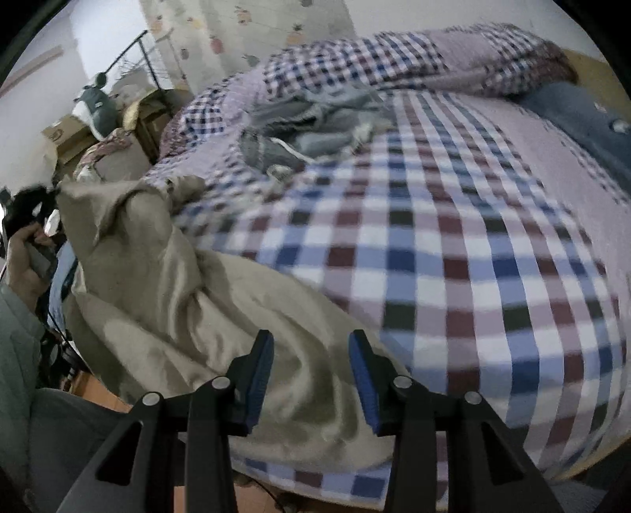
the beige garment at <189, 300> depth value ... 219 mm
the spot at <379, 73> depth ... 563 mm
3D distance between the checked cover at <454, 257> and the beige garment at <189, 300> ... 246 mm
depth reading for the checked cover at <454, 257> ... 177 mm
